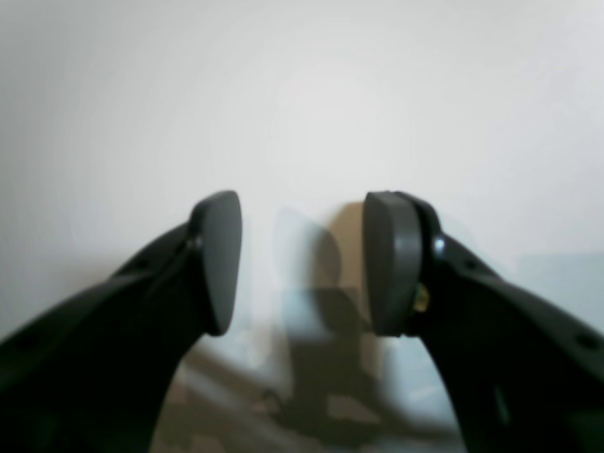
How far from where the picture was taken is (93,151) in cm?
17.2

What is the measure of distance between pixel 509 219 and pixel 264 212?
8.9cm

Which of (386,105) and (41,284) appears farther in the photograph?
(41,284)

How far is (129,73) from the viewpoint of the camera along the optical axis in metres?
0.16

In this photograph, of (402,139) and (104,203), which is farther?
(104,203)

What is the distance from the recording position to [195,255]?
0.09 metres

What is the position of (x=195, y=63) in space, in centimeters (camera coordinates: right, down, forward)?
(-4.4, -6.8, 14.4)

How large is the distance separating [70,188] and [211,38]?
109 mm

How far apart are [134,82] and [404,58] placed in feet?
0.39

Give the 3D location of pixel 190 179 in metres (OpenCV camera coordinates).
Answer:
(-0.049, -0.021, 0.152)

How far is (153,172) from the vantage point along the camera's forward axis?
0.16 metres

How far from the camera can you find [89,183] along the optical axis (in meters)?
0.17

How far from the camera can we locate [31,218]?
194 mm

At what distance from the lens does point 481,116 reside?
11.0 centimetres

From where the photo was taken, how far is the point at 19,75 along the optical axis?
0.607ft

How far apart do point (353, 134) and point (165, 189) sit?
3.50 inches

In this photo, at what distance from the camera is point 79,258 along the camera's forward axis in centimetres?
18.4

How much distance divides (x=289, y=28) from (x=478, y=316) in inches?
4.54

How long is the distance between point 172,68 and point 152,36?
0.71 inches

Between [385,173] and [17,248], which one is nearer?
[385,173]

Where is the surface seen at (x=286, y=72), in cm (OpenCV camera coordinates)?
(-0.6, -5.8, 12.9)
